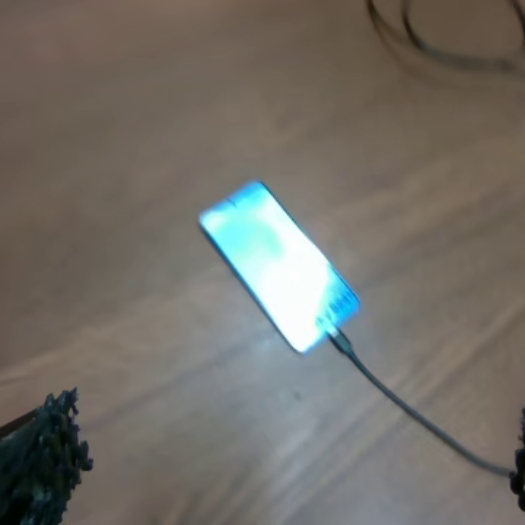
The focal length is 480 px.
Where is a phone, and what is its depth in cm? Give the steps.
Position in the image: (301, 292)
Endpoints: (229, 199), (331, 330)
Apparent size = sqrt((331 - 229)**2 + (330 - 199)**2) = 166 px
True size ~ 15.9 cm
Depth = focal length * true size / apparent size = 480 * 15.9 / 166 = 46.0 cm
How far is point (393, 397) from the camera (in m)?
0.420
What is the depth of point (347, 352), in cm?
42.7
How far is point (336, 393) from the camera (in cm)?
41.8
